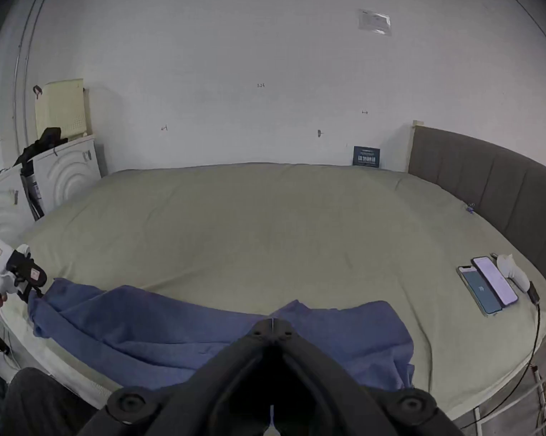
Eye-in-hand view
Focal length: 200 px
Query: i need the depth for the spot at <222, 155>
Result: Close to 121.6 cm.
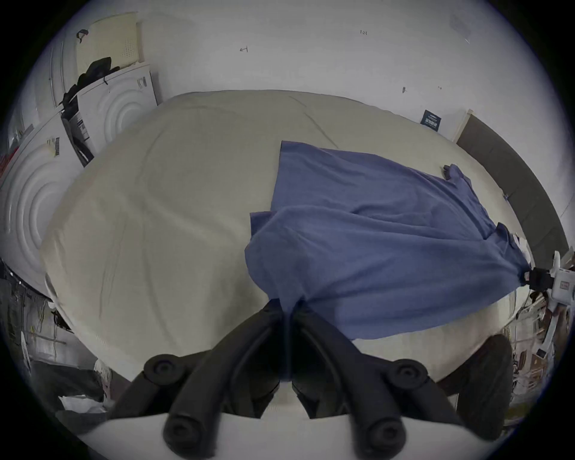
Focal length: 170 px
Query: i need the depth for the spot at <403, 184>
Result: Close to 26.4 cm.
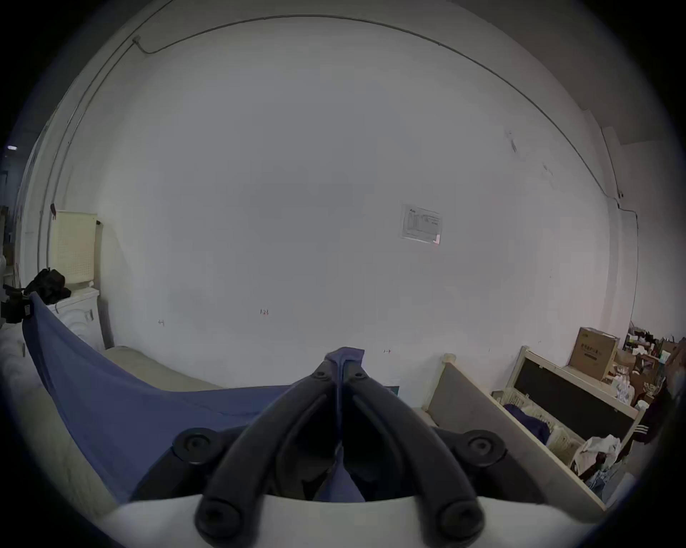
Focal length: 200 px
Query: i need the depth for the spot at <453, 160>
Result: Close to 90.5 cm.
